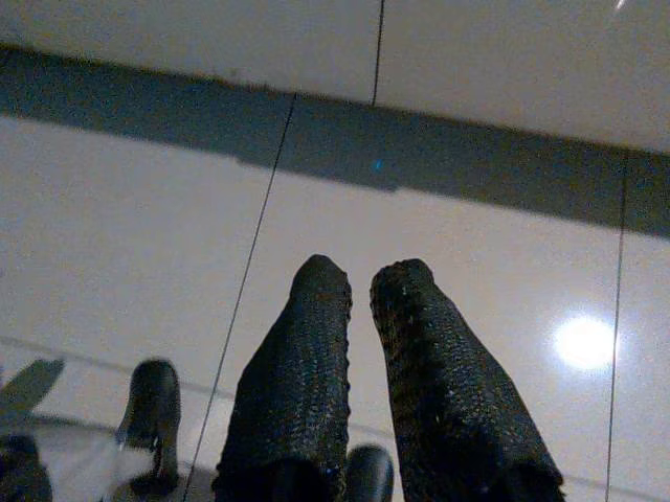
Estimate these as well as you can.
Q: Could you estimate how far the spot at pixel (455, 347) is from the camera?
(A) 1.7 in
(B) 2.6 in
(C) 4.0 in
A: B
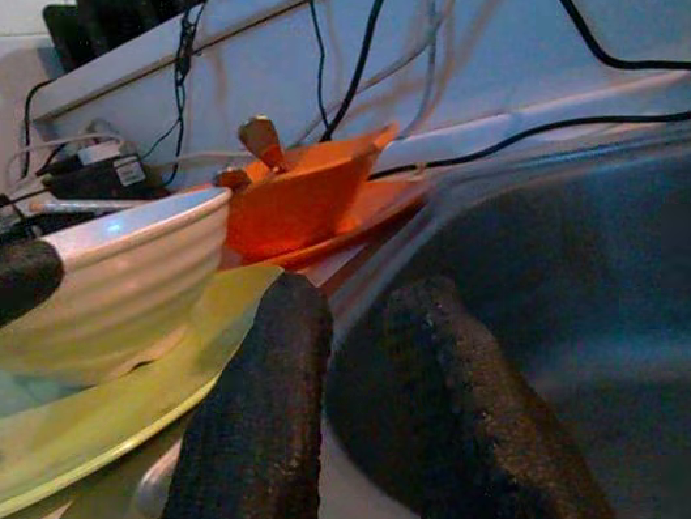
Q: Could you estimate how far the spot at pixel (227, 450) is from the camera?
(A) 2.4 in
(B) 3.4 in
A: A
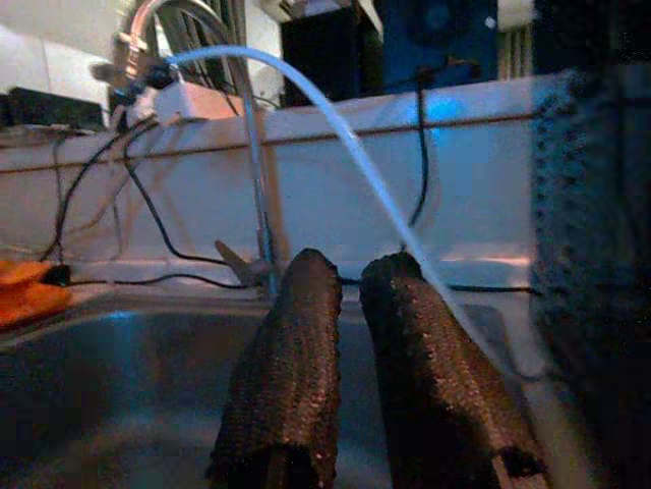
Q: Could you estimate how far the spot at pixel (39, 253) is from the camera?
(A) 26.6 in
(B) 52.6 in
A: A
